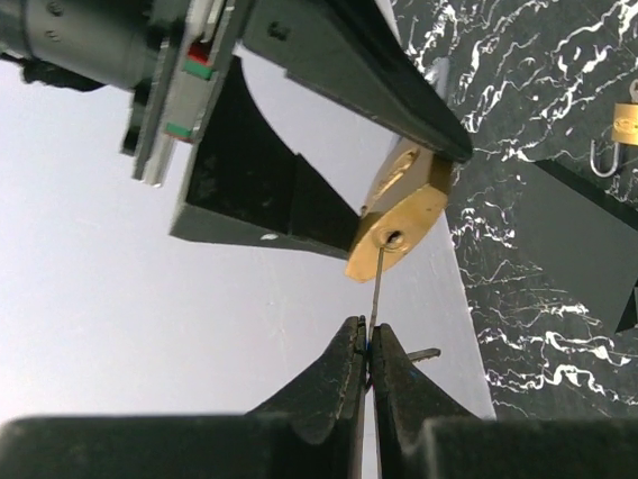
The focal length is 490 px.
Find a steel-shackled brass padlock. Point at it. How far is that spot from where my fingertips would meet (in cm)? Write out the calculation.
Where the fingertips would meet: pixel (368, 328), depth ≈ 14.9 cm
Steel-shackled brass padlock: pixel (407, 200), depth ≈ 15.5 cm
Ahead = object depth - fingertip depth = 15.5 - 14.9 = 0.6 cm
Right of the fingertips ≈ 1.2 cm
Down from the fingertips ≈ -4.0 cm
Distance = √(ahead² + right² + down²) = √(0.6² + 1.2² + (-4.0)²) = 4.2 cm
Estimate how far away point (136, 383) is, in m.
0.599
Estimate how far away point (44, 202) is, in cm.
59.1
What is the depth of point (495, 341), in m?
0.678
